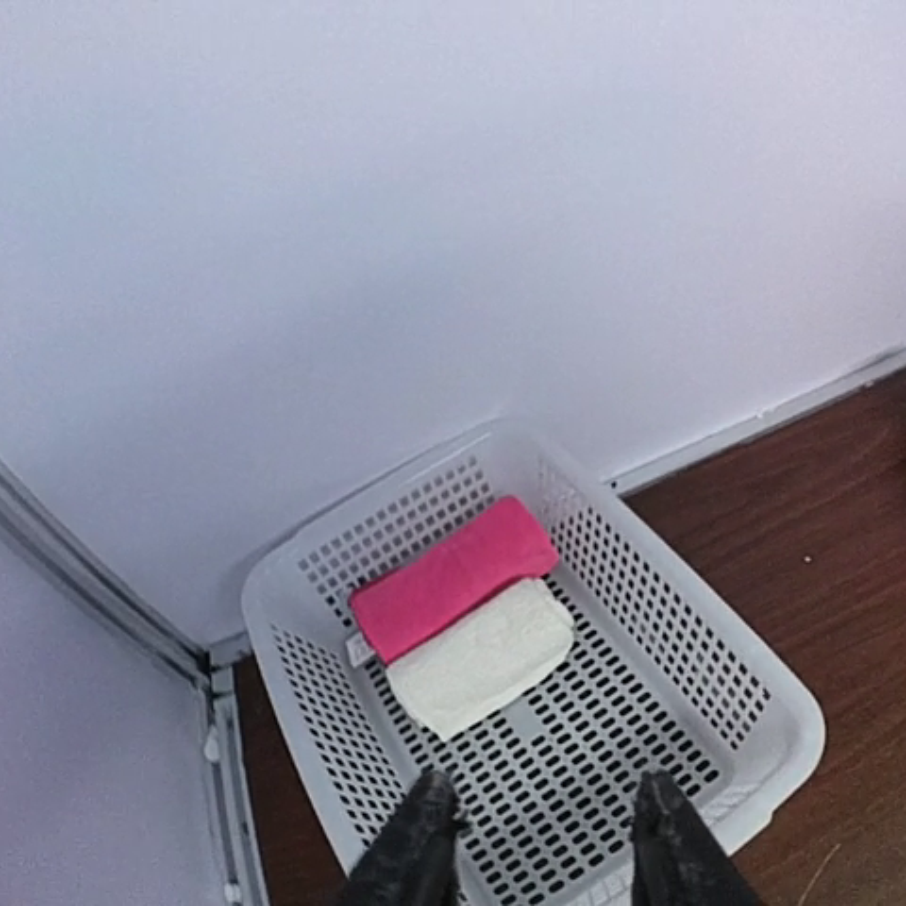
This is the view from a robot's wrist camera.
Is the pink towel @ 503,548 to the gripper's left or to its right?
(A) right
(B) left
B
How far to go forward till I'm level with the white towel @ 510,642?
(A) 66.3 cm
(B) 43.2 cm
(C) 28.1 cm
C
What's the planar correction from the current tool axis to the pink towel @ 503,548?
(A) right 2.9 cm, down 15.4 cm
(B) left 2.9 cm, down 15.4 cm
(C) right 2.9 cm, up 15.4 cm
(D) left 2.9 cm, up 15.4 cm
B
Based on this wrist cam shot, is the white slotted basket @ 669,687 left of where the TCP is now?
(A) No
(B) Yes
A
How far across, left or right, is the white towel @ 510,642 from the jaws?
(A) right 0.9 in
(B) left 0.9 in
B
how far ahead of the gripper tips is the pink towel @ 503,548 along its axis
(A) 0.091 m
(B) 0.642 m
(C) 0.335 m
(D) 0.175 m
C
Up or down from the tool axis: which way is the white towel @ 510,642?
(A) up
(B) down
B
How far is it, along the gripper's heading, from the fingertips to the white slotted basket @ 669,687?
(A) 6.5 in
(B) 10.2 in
B
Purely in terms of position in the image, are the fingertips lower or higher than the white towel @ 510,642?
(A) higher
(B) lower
B
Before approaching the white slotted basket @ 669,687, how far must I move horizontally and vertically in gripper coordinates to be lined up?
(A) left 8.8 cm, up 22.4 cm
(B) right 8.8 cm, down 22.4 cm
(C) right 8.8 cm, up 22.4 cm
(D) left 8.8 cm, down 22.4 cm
B
